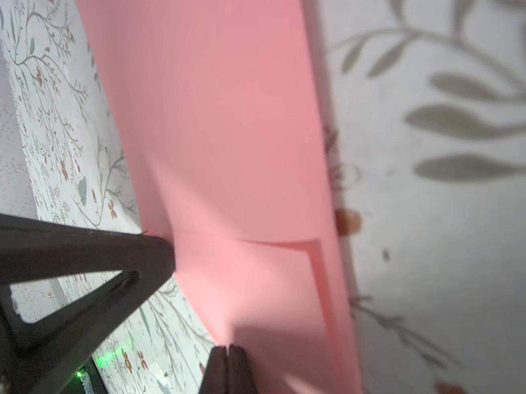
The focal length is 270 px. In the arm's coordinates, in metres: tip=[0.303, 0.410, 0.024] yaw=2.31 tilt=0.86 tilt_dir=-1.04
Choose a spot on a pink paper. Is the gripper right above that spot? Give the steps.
Pink paper: pixel (198, 44)
Spot straight below the gripper: (236, 355)
Offset right in the image ≈ -0.010 m
Offset up in the image ≈ 0.094 m
Image right, in the arm's axes = (cos(yaw), sin(yaw)) = (cos(2.31), sin(2.31)) = (-0.674, 0.739)
Image up, in the arm's axes = (-sin(yaw), cos(yaw)) = (-0.739, -0.674)
Move = offset right × image right + offset up × image up = -0.010 × (-0.674, 0.739) + 0.094 × (-0.739, -0.674) = (-0.063, -0.071) m
Target = tip + move = (0.303, 0.410) + (-0.063, -0.071) = (0.240, 0.339) m
Distance to move = √((-0.063)² + (-0.071)²) = 0.095 m
Lined up (within 0.02 m)? 0.095 ≥ 0.02, so no
